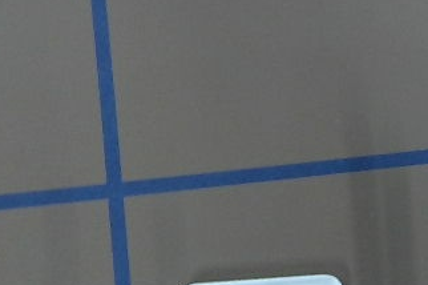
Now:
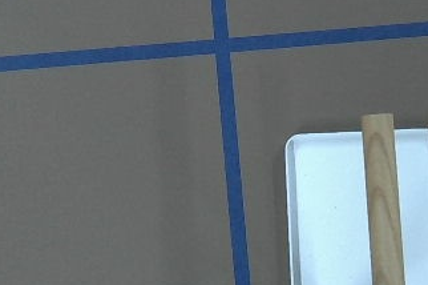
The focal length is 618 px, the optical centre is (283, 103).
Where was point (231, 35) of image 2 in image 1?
[125, 179]
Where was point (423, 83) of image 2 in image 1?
[324, 224]
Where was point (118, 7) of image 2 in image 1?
[8, 151]
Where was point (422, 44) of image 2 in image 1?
[323, 184]
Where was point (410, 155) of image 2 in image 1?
out of view
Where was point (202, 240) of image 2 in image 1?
out of view
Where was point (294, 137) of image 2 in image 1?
out of view
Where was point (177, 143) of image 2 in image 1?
out of view
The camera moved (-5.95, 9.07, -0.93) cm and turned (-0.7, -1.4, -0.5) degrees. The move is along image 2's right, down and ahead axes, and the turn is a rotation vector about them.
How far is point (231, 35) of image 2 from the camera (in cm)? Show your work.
Match in image 1: (125, 179)
Lens distortion: small
Corrected for the turn = (125, 179) rotated by (0.7, 1.4, 0.5) degrees = (141, 170)
Disparity in y = 170 - 35 = 135 px
Pixels from centre = 170 - 103 = 67 px
Depth = (focal length * move down - pixels from centre * move ahead) / disparity = (618 * 9.07 - 67 * (-0.93)) / 135 = (5605.26 - (-62.31)) / 135 = 5667.57 / 135 = 42.0 cm
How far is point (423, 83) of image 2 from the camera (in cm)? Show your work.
Match in image 1: (324, 224)
Lens distortion: small
Corrected for the turn = (324, 224) rotated by (0.7, 1.4, 0.5) degrees = (338, 217)
Disparity in y = 217 - 83 = 134 px
Pixels from centre = 217 - 103 = 114 px
Depth = (focal length * move down - pixels from centre * move ahead) / disparity = (618 * 9.07 - 114 * (-0.93)) / 134 = (5605.26 - (-106.02)) / 134 = 5711.28 / 134 = 42.6 cm
